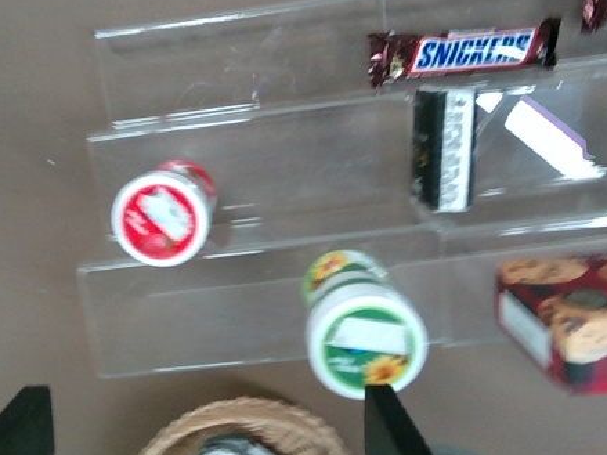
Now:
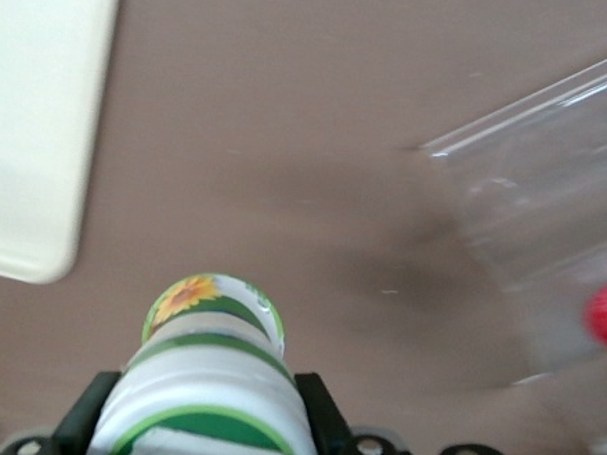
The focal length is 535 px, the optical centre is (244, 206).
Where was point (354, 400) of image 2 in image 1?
out of view
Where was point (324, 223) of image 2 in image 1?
[7, 75]
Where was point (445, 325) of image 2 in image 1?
[94, 213]
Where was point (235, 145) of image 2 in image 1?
out of view
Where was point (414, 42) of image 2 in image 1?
out of view
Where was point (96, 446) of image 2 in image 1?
moved
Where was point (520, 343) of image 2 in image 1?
hidden
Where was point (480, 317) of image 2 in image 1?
hidden
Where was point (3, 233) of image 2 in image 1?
out of view
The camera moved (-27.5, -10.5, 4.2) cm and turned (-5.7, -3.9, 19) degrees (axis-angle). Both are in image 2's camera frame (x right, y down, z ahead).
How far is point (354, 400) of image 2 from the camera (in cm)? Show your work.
In image 1: out of view, so can't triangulate
Estimated depth ≈ 48.1 cm
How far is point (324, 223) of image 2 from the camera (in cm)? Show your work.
In image 1: (7, 75)
Lens distortion: small
Without the rotation = (7, 75) rotated by (5.7, 3.9, -19) degrees = (6, 102)
Parallax in x = 6 - 324 = -318 px
Pixels from centre = 6 - 244 = -238 px
Depth = (focal length * move right - pixels from centre * move ahead) / parallax = (535 * (-27.5) - (-238) * 4.2) / (-318) = (-14712.5 - (-999.6)) / (-318) = -13712.9 / (-318) = 43.1 cm
